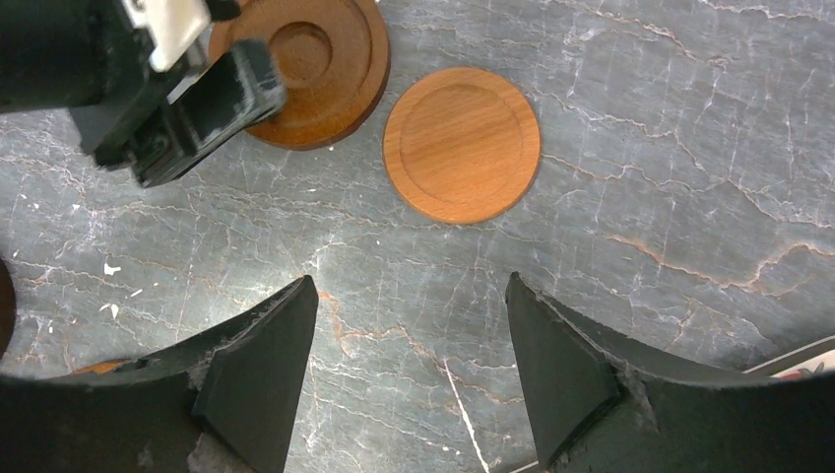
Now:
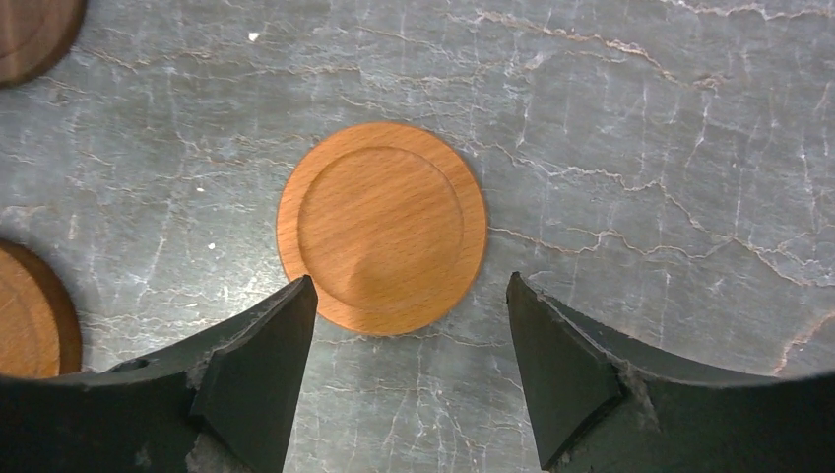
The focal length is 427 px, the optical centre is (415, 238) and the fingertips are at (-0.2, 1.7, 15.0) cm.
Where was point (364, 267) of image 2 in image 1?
[446, 171]
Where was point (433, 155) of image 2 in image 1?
[505, 94]
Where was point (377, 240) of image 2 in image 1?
[457, 153]
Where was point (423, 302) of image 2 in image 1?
[488, 200]
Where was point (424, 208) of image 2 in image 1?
[495, 132]
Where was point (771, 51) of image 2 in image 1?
[771, 42]
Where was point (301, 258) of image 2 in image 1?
[400, 160]
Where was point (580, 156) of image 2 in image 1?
[615, 107]
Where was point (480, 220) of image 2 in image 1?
[535, 144]
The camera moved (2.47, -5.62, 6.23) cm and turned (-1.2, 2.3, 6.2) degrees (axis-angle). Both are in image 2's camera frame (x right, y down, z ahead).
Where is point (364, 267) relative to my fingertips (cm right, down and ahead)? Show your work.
In image 1: (446, 171)
Lens distortion: small
Corrected for the turn = (446, 171) rotated by (1.2, -2.3, -6.2) degrees = (421, 160)
Parallax in y = 160 − 267 = -107 px
Pixels from centre = 160 − 238 = -78 px
Depth = (focal length × move down − pixels from centre × move ahead) / parallax = (427 × (-5.62) − (-78) × 6.23) / (-107) = (-2399.74 − (-485.94)) / (-107) = -1913.8 / (-107) = 17.9 cm
Right of the camera = (x − centre x) × depth / focal length = (364 − 415) × 17.9 / 427 = -2.1 cm
Down from the camera = (y − centre y) × depth / focal length = (267 − 238) × 17.9 / 427 = 1.2 cm
From the fingertips = (right, down, depth) − fingertips = (-2.1, 1.2, 17.9) − (-0.2, 1.7, 15.0) = (-1.9, -0.5, 2.9) cm
Between the fingers? no
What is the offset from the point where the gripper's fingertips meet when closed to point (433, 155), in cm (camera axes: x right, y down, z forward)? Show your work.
In image 1: (505, 94)
Lens distortion: small
Corrected for the turn = (505, 94) rotated by (1.2, -2.3, -6.2) degrees = (471, 77)
Parallax in y = 77 − 155 = -78 px
Pixels from centre = 77 − 238 = -161 px
Depth = (focal length × move down − pixels from centre × move ahead) / parallax = (427 × (-5.62) − (-161) × 6.23) / (-78) = (-2399.74 − (-1003.03)) / (-78) = -1396.71 / (-78) = 17.9 cm
Right of the camera = (x − centre x) × depth / focal length = (433 − 415) × 17.9 / 427 = 0.8 cm
Down from the camera = (y − centre y) × depth / focal length = (155 − 238) × 17.9 / 427 = -3.5 cm
From the fingertips = (right, down, depth) − fingertips = (0.8, -3.5, 17.9) − (-0.2, 1.7, 15.0) = (1.0, -5.2, 2.9) cm
Between the fingers? no
